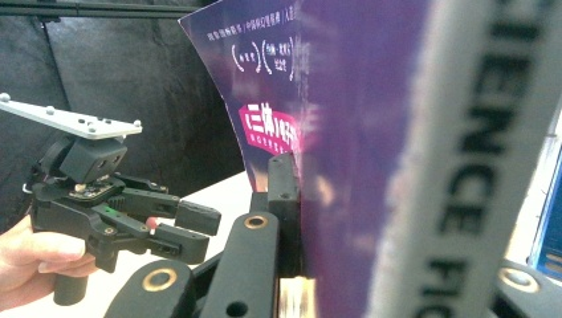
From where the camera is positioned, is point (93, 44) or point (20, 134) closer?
point (20, 134)

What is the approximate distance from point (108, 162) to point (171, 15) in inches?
43.27

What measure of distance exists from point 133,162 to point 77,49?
0.460 metres

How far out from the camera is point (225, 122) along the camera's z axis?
1.478 m

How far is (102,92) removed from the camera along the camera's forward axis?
1.099 metres

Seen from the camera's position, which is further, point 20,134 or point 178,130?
point 178,130

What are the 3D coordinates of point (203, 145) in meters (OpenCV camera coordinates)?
(-0.377, -0.066, 1.413)

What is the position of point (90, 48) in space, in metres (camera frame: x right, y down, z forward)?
(-0.695, -0.405, 1.047)

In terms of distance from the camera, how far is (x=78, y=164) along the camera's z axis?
0.699 feet

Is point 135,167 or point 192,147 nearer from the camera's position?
point 135,167

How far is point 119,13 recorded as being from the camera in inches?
39.74

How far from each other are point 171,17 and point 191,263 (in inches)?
46.50

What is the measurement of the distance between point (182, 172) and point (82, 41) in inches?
25.35

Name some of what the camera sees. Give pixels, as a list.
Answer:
- purple cover [345, 119]
- book [358, 153]

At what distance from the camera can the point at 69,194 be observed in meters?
0.215

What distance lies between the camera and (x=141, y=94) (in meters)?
1.178

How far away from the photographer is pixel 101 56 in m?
1.071

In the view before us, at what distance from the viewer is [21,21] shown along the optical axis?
36.08 inches
